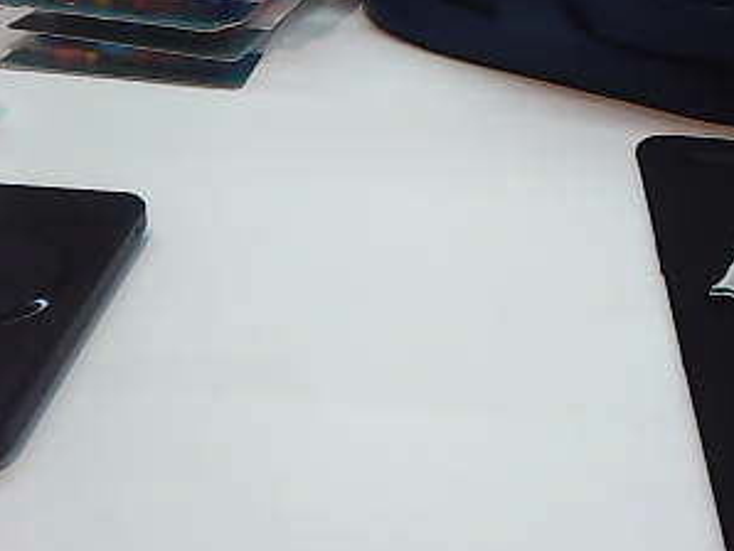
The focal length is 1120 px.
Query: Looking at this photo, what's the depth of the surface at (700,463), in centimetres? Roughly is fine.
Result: roughly 35 centimetres
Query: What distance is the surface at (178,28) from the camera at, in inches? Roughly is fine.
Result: roughly 23 inches
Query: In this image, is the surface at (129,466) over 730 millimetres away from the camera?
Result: no
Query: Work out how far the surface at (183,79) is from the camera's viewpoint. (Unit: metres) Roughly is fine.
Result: roughly 0.59 metres
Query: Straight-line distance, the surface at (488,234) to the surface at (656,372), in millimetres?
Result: roughly 102 millimetres
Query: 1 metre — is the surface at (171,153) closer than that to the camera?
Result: yes
